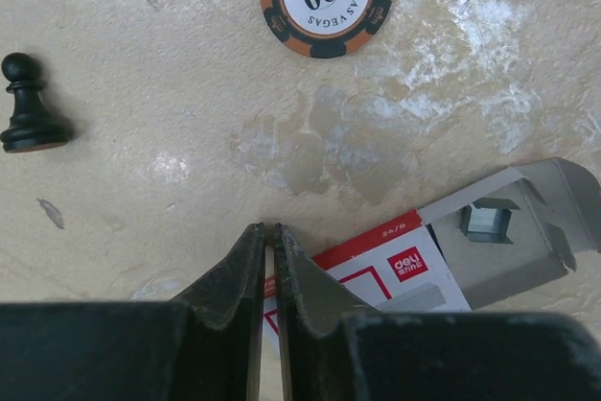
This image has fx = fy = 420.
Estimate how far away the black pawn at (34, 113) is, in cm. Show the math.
Physical size ≈ 3.1 cm
Opposite edges: (34, 60), (34, 150)
Size in the image = 150 - 60 = 90 px
Depth = focal length × physical size / size in the image = 420 × 3.1 / 90 = 14.5 cm
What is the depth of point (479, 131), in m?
0.13
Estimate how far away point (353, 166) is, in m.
0.14
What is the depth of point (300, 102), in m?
0.14
